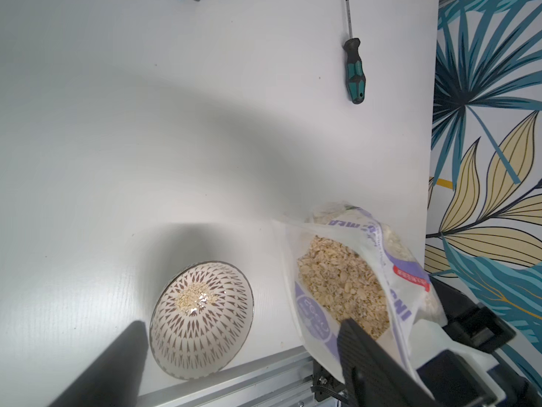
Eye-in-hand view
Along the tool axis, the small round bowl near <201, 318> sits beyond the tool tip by 14 cm.
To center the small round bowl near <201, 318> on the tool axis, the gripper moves 5 cm to the left and 18 cm down.
